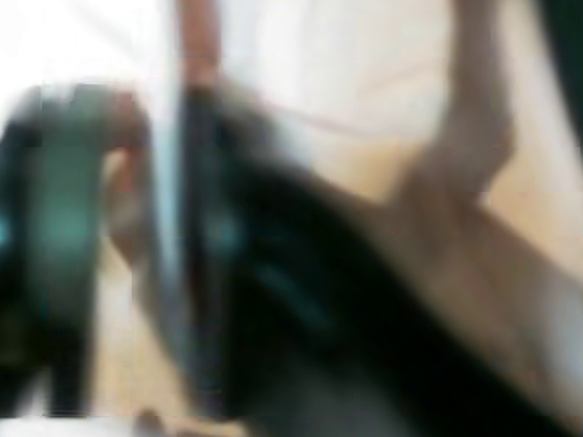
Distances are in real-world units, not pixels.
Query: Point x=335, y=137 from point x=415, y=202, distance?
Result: 0.6 inches
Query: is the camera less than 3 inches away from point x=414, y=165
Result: no
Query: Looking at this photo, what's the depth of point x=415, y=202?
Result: 5.1 inches
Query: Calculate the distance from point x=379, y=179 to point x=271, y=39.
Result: 1.1 inches
